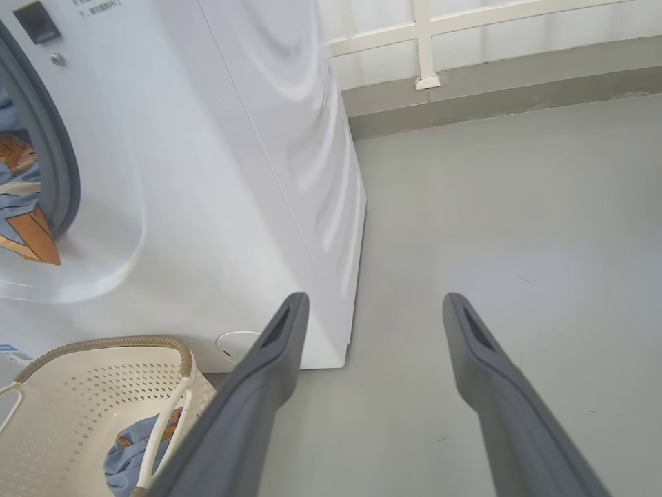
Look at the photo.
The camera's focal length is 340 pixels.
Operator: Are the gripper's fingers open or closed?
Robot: Open, with a gap between them.
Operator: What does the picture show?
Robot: A gripper's two grey fingers reach over a grey floor beside a white front-loading washing machine and a cream basket, both with blue and orange-brown fabric in them.
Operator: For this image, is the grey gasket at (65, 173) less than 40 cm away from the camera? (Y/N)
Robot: Y
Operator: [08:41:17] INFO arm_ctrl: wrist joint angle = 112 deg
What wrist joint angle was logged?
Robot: 112 deg
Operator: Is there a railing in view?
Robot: Yes, at the top.
